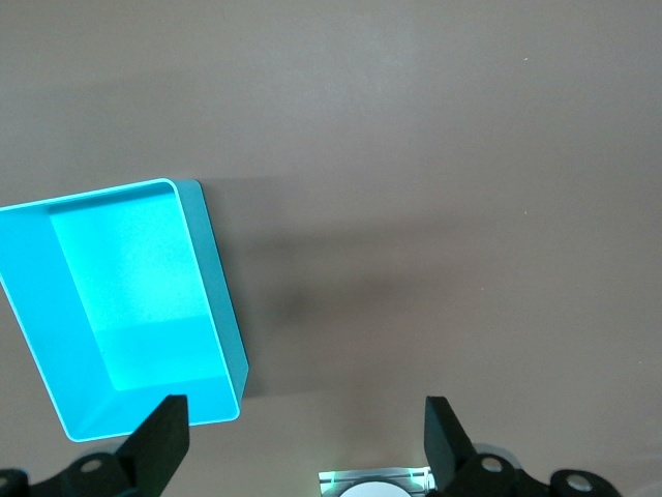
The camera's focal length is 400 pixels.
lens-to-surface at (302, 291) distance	58.1cm
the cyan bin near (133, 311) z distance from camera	58.8cm
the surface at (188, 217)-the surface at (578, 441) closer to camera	the surface at (188, 217)
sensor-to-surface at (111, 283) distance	57.5cm
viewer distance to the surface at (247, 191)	53.8cm
